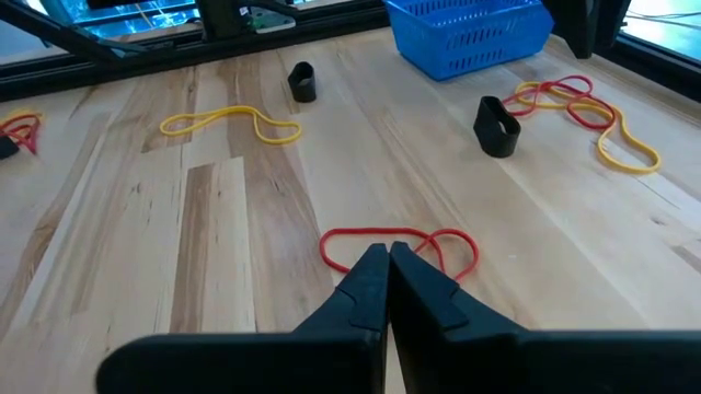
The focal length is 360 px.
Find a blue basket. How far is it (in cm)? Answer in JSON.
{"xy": [458, 36], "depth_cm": 31.7}
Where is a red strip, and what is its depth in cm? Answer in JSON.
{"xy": [366, 230], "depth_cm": 21.8}
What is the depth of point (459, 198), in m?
0.232
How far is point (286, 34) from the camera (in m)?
0.447
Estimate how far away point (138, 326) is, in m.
0.185
